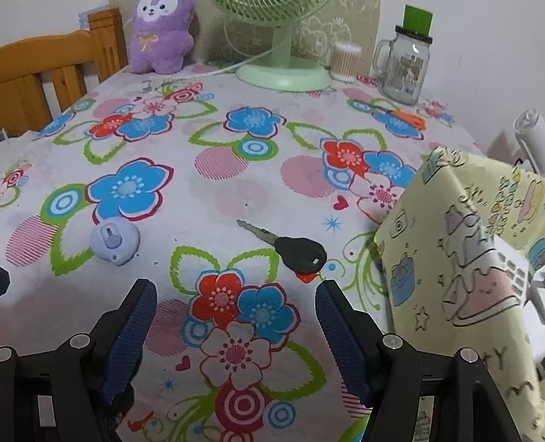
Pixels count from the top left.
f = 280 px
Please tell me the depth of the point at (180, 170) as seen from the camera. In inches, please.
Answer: About 10.2 in
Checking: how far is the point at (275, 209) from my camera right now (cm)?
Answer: About 23.5 cm
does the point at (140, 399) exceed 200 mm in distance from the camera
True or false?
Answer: False
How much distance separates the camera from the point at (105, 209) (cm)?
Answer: About 21.5 cm
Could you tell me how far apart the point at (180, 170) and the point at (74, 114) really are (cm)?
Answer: About 25.3 cm
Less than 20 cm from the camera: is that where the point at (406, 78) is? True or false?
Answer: False
